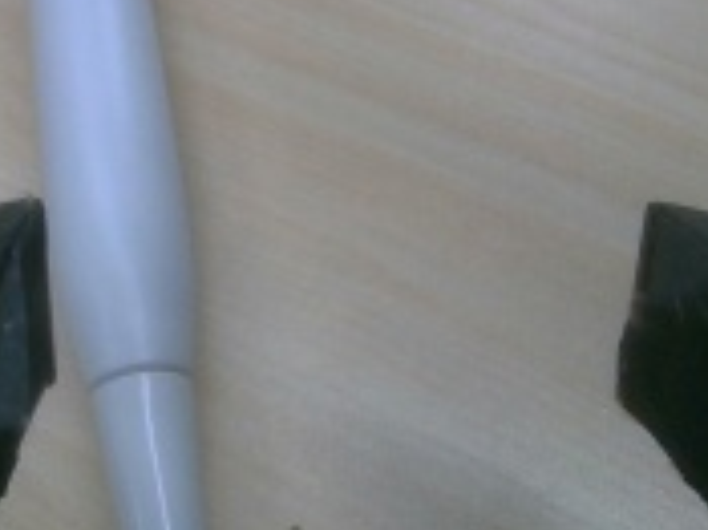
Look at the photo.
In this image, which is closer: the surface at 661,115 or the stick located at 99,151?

The stick located at 99,151, I think.

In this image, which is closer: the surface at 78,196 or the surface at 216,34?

The surface at 78,196, I think.

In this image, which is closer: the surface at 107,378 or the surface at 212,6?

The surface at 107,378, I think.

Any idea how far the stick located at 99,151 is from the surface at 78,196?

I get 0.009 meters.

